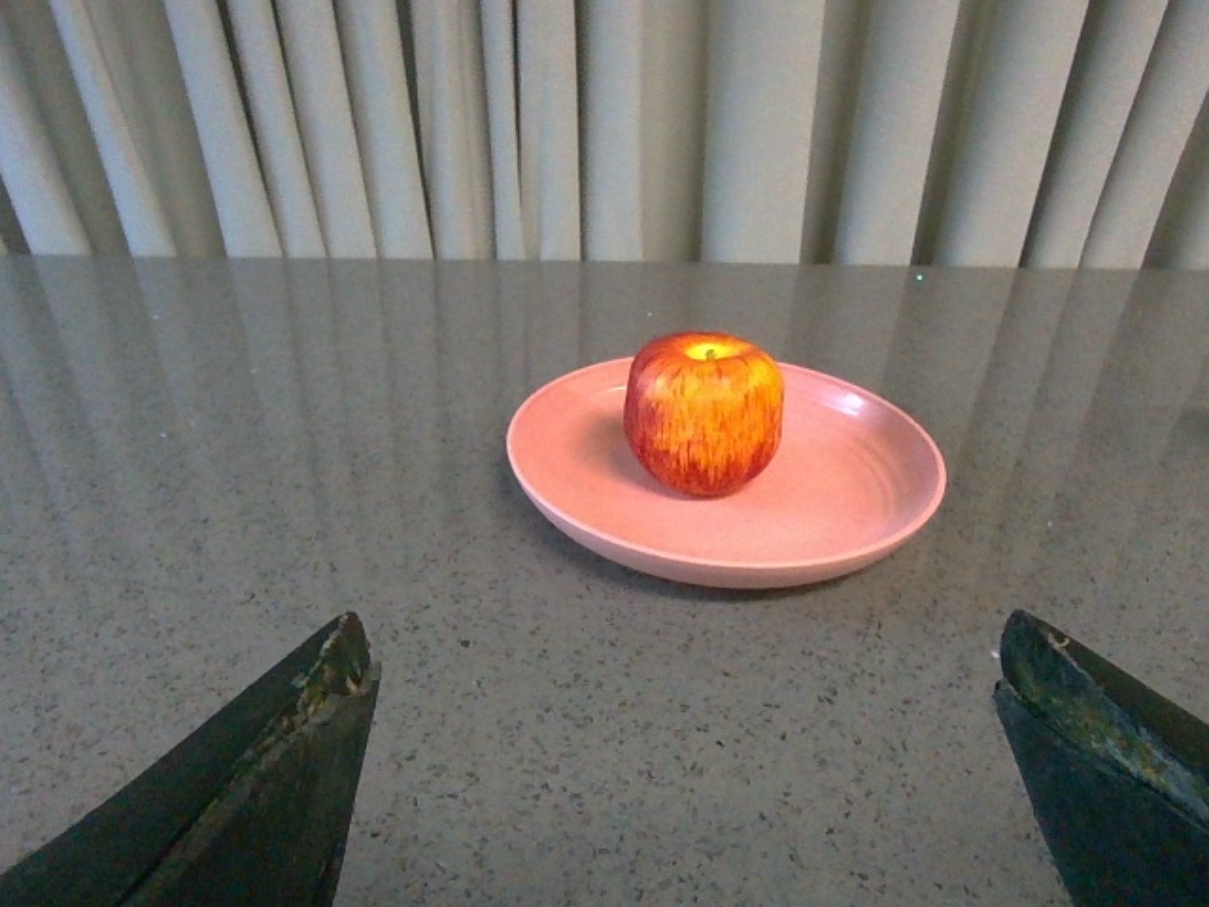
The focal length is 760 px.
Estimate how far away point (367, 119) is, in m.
0.648
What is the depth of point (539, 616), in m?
0.276
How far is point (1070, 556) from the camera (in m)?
0.314
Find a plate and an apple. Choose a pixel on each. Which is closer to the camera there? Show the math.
Plate: at (851, 496), depth ≈ 33.9 cm
Apple: at (703, 414), depth ≈ 30.5 cm
Depths: 30.5 < 33.9
Answer: apple
